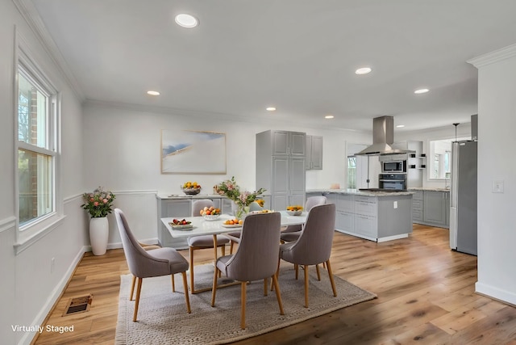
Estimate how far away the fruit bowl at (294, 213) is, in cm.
324.8
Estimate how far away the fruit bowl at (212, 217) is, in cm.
293.4
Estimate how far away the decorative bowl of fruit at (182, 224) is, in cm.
249.4
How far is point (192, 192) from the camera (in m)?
4.691
